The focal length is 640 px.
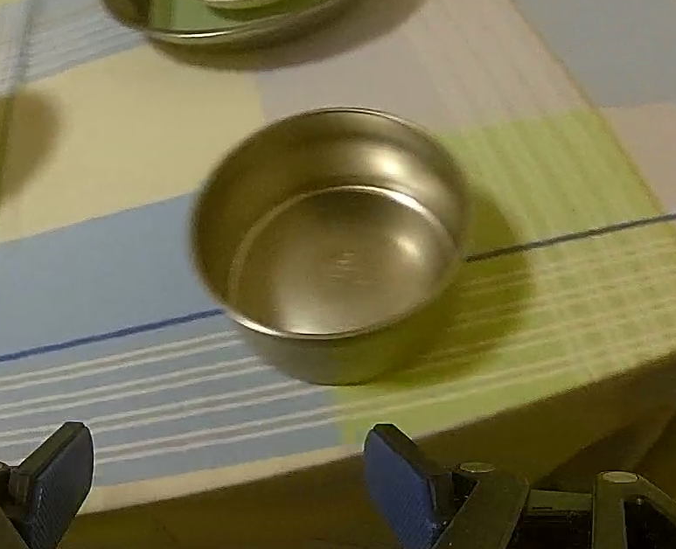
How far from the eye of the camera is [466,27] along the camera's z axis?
38.1 cm

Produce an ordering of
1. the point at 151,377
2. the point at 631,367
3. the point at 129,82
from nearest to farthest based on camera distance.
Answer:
the point at 631,367 < the point at 151,377 < the point at 129,82

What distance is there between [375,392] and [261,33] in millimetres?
221

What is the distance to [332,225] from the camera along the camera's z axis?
1.013 ft

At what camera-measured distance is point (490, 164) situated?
320mm

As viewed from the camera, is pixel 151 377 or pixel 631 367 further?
pixel 151 377

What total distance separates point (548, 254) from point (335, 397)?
116mm

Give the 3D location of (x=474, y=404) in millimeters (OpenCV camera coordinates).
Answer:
(56, 52, 257)

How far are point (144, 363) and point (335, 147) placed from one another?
13.2 centimetres

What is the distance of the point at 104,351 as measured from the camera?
0.958 feet

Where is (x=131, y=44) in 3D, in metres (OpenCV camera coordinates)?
(-0.139, -0.162, 0.420)

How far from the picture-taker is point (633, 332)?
0.263 metres

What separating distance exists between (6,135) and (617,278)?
1.237 feet

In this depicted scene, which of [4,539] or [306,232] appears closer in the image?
[4,539]

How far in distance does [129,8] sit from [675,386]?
0.401 m

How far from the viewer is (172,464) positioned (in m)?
0.259

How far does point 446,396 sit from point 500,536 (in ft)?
0.605

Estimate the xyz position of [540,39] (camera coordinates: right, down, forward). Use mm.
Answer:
(127, -140, 367)

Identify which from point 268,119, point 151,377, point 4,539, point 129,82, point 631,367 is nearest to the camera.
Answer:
point 4,539

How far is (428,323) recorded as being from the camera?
249 millimetres

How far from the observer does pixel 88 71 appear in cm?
41.3

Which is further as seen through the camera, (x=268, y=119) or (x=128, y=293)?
(x=268, y=119)

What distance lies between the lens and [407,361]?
10.38 inches
